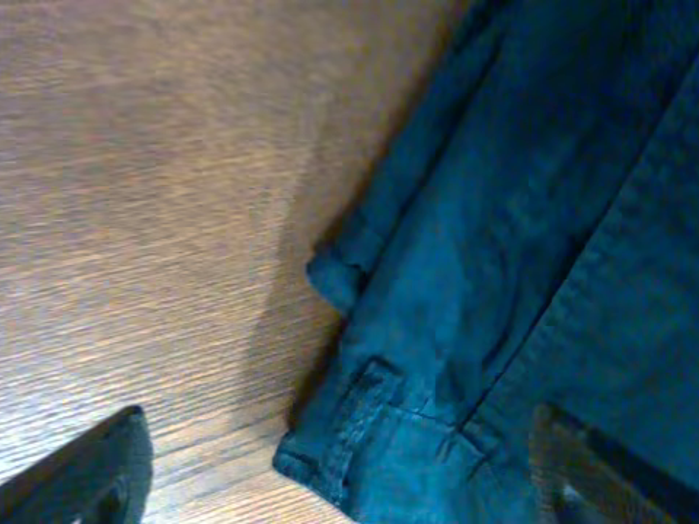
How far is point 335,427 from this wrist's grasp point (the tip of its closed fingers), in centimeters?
7.5

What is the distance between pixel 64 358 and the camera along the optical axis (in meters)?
0.152

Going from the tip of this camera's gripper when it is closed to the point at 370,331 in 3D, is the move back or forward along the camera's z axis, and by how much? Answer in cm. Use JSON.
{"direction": "forward", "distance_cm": 7.0}

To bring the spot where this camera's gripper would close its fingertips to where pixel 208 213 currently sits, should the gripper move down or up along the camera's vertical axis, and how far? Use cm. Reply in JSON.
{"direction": "up", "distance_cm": 5.0}

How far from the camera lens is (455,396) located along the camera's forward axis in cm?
18.1

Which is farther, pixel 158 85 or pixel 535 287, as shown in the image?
pixel 535 287

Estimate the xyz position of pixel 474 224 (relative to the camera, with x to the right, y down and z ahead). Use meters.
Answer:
(0.045, -0.013, 0.170)

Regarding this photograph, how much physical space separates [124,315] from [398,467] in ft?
0.371

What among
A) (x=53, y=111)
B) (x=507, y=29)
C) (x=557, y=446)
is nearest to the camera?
(x=557, y=446)

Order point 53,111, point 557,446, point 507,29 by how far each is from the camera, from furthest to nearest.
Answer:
point 507,29 > point 53,111 > point 557,446

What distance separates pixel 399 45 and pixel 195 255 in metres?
0.099

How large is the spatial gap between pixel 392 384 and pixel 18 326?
0.124m

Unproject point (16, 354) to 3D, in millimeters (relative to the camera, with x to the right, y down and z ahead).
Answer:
(-106, 30, 149)

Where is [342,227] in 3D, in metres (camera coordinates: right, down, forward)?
(-0.002, -0.012, 0.168)

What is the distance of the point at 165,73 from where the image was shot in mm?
145

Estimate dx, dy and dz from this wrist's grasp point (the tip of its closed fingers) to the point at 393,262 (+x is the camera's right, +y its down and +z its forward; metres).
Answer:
(0.017, -0.034, 0.070)

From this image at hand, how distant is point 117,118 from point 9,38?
0.035m

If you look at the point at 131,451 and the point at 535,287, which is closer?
the point at 131,451

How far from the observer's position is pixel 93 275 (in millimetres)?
150

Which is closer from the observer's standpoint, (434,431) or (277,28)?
(277,28)

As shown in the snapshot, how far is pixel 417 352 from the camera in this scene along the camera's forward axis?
0.563 ft

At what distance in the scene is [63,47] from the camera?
13.7 cm

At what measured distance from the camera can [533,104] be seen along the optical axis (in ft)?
0.549

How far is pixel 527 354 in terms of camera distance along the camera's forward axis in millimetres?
176

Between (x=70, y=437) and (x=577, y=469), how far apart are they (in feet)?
0.512

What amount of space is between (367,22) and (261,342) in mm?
116

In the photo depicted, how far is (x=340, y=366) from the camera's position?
6.55 inches
